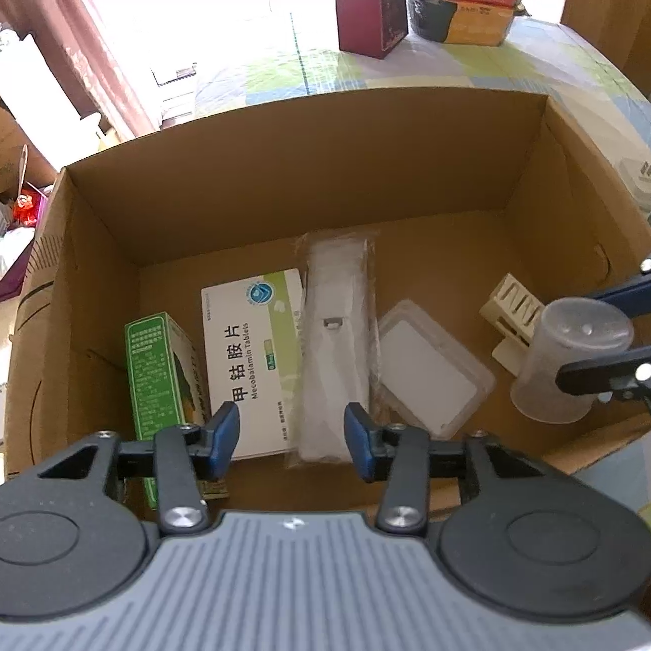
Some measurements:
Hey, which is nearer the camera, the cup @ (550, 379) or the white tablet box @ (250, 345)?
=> The cup.
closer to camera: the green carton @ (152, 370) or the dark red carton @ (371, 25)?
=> The green carton.
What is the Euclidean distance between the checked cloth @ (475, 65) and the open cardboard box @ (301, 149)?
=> 0.391 m.
